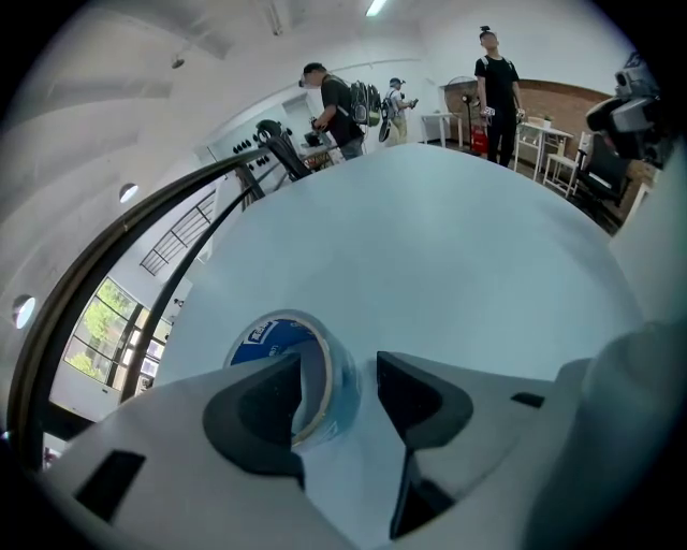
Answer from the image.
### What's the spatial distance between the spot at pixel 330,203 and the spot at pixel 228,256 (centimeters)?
Around 28.4 cm

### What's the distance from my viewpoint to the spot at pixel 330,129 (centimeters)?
Around 123.9 cm

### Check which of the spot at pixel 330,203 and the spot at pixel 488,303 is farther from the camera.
The spot at pixel 330,203

